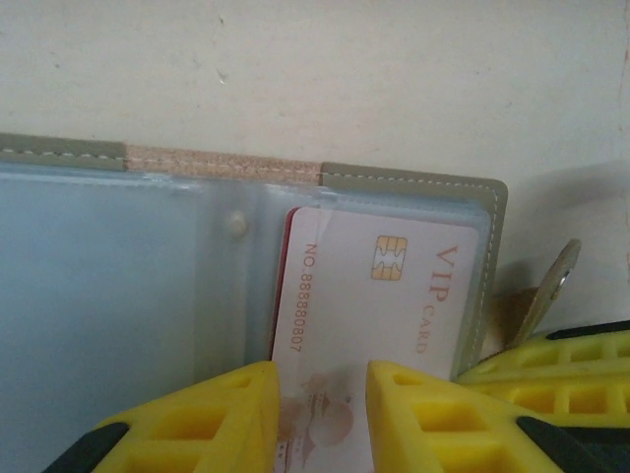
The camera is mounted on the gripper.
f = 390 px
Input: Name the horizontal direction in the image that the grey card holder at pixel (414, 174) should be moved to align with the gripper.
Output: left
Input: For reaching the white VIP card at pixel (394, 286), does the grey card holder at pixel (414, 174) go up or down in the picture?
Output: down
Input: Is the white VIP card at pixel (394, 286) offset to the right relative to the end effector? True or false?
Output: true
